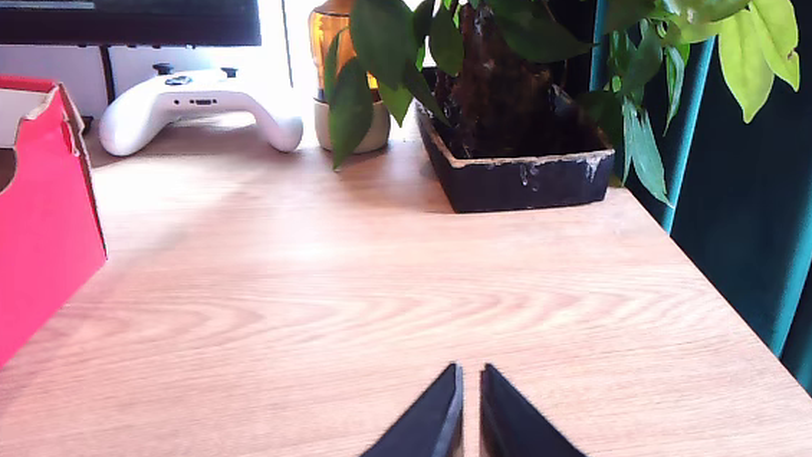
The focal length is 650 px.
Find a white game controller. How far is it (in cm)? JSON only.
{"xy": [200, 107], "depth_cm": 53.0}
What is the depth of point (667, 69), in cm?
48.3
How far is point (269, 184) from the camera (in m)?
0.49
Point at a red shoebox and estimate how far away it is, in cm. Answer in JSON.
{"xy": [42, 222], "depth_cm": 33.5}
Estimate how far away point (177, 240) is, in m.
0.42
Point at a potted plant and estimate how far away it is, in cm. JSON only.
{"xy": [496, 85], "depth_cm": 49.2}
